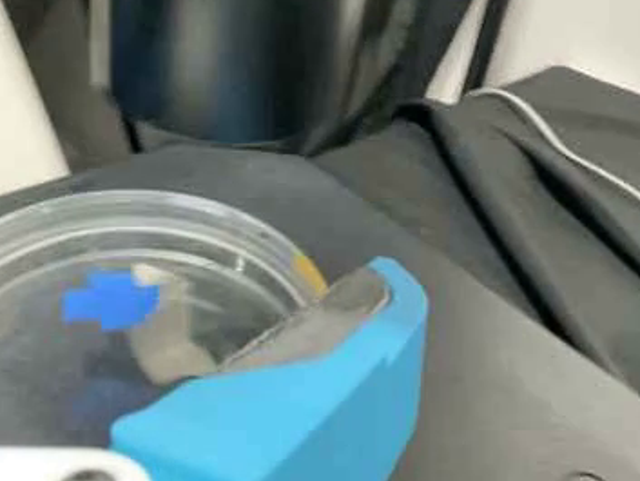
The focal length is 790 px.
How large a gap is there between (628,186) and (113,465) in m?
0.643

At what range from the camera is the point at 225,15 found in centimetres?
12.9

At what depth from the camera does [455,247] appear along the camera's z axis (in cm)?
59.5

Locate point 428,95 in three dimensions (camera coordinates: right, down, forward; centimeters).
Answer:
(14.0, -18.8, 100.6)

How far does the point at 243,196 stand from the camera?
0.859ft

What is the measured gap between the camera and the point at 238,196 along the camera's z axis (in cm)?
26.1

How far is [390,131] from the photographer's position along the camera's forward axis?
0.720 meters

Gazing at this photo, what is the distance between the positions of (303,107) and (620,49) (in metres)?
0.763

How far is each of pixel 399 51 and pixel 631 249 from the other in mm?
500

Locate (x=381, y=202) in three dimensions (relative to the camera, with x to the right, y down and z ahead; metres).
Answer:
(0.050, -0.031, 0.631)

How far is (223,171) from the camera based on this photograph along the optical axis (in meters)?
0.272

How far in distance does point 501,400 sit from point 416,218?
419 millimetres

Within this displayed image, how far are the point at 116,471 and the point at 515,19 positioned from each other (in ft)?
2.953

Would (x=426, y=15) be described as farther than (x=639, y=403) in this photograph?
Yes

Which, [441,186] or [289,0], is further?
[441,186]

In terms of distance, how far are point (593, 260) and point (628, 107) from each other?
25.6 cm

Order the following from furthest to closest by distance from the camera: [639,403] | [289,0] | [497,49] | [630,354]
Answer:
[497,49] > [630,354] > [639,403] > [289,0]

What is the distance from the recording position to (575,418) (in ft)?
0.664

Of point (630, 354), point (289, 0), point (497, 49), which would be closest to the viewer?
point (289, 0)

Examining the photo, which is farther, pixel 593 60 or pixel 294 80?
pixel 593 60

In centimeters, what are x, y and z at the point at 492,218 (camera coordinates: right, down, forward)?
(13.4, -1.7, 61.1)

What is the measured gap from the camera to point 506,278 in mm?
574

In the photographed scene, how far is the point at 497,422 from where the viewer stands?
199 millimetres
